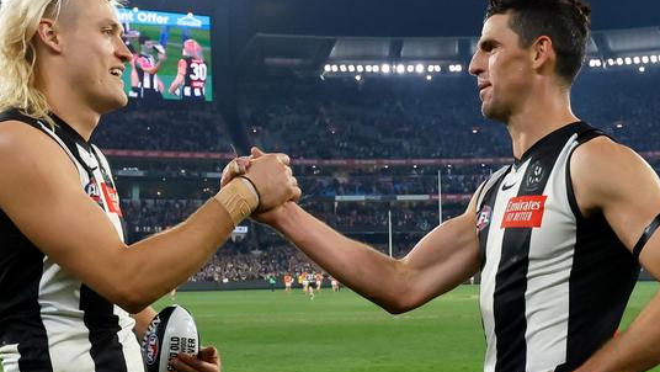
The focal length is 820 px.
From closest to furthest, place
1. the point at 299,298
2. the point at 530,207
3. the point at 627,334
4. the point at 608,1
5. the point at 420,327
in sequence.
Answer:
the point at 627,334
the point at 530,207
the point at 420,327
the point at 299,298
the point at 608,1

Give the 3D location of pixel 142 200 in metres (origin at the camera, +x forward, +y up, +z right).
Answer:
(70.84, -1.23, -16.33)

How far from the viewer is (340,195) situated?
3025 inches

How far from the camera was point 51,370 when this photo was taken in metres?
3.12

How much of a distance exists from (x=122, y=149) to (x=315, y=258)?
67.1m

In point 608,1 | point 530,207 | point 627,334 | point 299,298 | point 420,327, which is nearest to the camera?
point 627,334

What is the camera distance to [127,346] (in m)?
3.39

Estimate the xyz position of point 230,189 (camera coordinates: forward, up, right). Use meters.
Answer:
(3.56, -0.01, -0.43)

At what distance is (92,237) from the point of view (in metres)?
2.99

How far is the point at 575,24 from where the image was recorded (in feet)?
12.3

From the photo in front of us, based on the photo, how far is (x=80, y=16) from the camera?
11.5ft

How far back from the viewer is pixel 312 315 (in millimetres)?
27703

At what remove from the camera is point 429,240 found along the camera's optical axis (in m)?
4.41

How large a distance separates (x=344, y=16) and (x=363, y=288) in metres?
76.8

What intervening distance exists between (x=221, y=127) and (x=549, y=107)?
244 feet

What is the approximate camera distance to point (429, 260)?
171 inches

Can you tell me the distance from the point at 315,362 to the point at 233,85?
66934 mm

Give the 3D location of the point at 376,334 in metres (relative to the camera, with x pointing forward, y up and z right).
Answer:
(20.20, -3.67, 1.14)

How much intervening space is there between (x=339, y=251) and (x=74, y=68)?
171cm

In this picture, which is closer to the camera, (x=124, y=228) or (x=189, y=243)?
(x=189, y=243)

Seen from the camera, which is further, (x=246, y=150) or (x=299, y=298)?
(x=246, y=150)

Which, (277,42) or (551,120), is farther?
(277,42)

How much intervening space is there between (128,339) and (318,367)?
1089 centimetres
